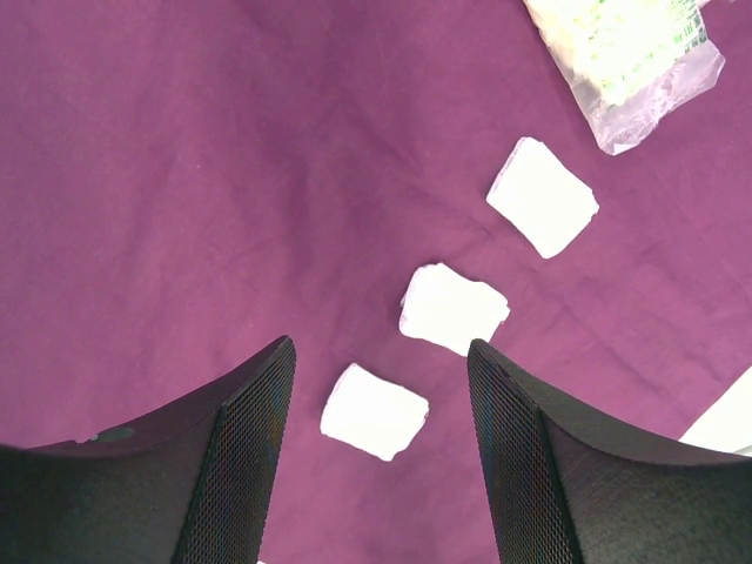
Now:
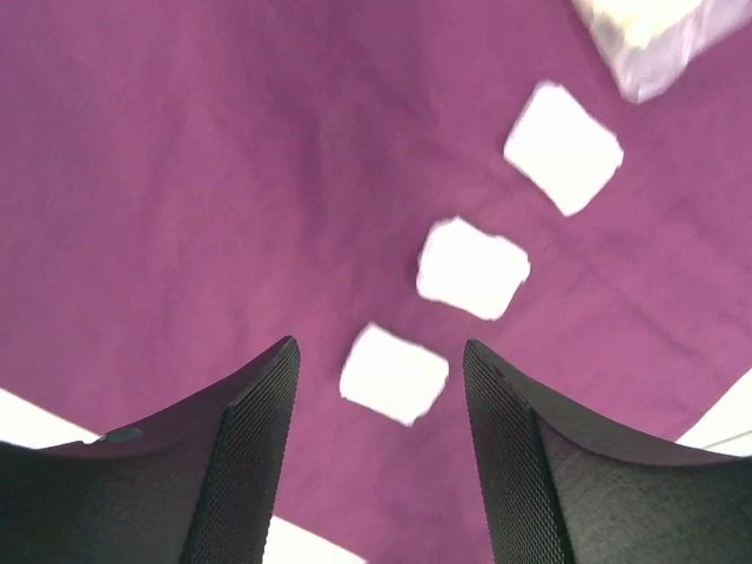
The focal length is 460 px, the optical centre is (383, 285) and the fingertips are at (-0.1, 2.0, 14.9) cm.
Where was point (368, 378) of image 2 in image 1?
[349, 415]
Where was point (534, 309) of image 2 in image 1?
[511, 348]
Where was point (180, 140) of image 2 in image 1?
[166, 179]
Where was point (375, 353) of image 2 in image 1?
[357, 390]
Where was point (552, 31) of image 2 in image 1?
[535, 87]
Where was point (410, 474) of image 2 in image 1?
[387, 509]
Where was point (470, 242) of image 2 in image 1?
[452, 285]
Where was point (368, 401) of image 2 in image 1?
[348, 437]
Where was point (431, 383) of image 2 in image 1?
[411, 420]
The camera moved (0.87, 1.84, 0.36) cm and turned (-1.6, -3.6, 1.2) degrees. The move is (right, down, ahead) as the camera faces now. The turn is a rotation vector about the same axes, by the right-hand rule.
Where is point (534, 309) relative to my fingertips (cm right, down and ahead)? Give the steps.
Match in image 1: (511, 348)
Lens distortion: small
With the camera's turn undone = (511, 348) rotated by (1.6, 3.6, -1.2) degrees = (543, 333)
Shift in y = 333 − 309 = 24 px
Pixels from centre = 333 − 285 = 48 px
Depth = (focal length × move down − pixels from centre × move ahead) ÷ shift = (460 × 1.84 − 48 × 0.36) ÷ 24 = (846.4 − 17.28) ÷ 24 = 829.12 ÷ 24 = 34.5 cm
Right of the camera = (x − centre x) × depth ÷ focal length = (534 − 383) × 34.5 ÷ 460 = 11.3 cm
Down from the camera = (y − centre y) × depth ÷ focal length = (309 − 285) × 34.5 ÷ 460 = 1.8 cm
From the fingertips = (right, down, depth) − fingertips = (11.3, 1.8, 34.5) − (-0.1, 2.0, 14.9) = (11.4, -0.2, 19.6) cm
If I closed now, would that point be between the fingertips? no
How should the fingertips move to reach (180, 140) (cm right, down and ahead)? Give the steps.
Match in image 1: (166, 179)
Lens distortion: small
With the camera's turn undone = (166, 179) rotated by (1.6, 3.6, -1.2) degrees = (197, 173)
Shift in y = 173 − 140 = 33 px
Pixels from centre = 173 − 285 = -112 px
Depth = (focal length × move down − pixels from centre × move ahead) ÷ shift = (460 × 1.84 − (-112) × 0.36) ÷ 33 = (846.4 − (-40.32)) ÷ 33 = 886.72 ÷ 33 = 26.9 cm
Right of the camera ≈ -12.0 cm
Down from the camera ≈ -8.5 cm
From the fingertips = (right, down, depth) − fingertips = (-12.0, -8.5, 26.9) − (-0.1, 2.0, 14.9) = (-11.9, -10.5, 12.0) cm
If I closed now, would that point be between the fingertips? no
